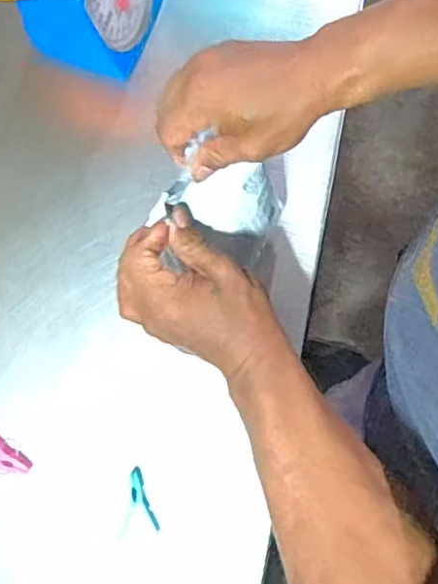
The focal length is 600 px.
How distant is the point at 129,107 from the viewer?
81.3cm

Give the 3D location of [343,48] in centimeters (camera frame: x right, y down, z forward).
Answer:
(7.9, -15.6, 35.7)

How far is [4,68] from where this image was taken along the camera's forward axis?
0.731 metres

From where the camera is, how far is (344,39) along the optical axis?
35.9cm

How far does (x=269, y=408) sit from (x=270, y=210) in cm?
17.7

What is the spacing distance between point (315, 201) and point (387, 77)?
24.8cm

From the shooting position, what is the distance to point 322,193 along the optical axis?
0.601 meters

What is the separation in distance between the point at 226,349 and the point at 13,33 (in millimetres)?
529

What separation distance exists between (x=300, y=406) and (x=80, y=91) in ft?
1.852

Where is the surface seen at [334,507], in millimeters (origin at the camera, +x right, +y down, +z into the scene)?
(69, 121, 366)

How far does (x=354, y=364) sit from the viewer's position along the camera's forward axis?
4.127ft

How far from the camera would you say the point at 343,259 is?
136.1cm

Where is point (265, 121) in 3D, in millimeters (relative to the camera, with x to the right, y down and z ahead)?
(31, -113, 382)

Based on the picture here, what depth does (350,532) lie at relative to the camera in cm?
35.7

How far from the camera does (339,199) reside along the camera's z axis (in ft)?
4.484

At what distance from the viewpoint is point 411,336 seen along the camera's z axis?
0.354 m
